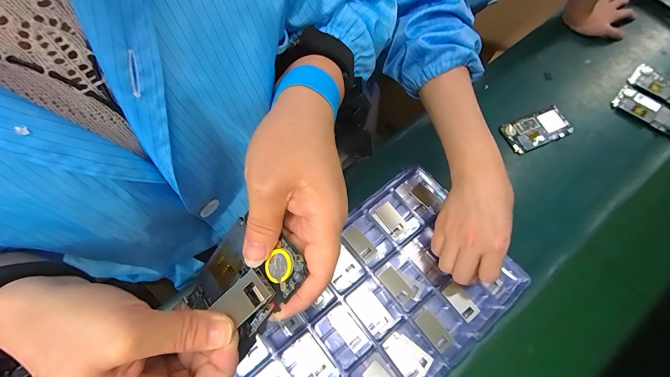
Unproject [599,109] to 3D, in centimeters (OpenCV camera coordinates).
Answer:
(52.7, -15.7, 63.8)

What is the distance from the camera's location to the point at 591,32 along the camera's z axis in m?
0.699

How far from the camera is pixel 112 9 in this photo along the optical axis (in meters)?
0.142

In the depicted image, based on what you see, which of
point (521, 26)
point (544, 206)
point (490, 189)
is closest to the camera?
point (490, 189)

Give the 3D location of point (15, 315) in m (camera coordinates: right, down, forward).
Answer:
(-0.157, 0.063, 0.155)

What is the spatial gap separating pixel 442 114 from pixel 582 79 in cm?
50.0

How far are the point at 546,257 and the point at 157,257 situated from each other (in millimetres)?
571

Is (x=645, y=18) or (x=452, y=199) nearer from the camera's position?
(x=452, y=199)

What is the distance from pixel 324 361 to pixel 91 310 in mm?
259

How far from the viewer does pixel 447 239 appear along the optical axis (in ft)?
1.170

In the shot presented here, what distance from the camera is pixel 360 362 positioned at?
1.152 ft

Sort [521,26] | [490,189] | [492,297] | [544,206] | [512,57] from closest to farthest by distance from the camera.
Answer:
1. [490,189]
2. [492,297]
3. [544,206]
4. [512,57]
5. [521,26]

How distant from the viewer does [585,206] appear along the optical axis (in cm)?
56.0

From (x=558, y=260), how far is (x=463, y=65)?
0.378 meters

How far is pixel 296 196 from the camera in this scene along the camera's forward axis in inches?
7.24

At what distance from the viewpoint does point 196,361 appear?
186 millimetres

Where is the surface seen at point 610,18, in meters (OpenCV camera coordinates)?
(0.584, -0.361, 0.683)

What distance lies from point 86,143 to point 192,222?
0.416 ft

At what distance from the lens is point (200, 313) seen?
17.9 centimetres

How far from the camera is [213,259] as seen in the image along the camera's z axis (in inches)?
8.76

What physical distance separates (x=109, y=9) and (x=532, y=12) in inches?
44.53

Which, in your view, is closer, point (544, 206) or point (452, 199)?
point (452, 199)

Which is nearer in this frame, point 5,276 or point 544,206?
point 5,276
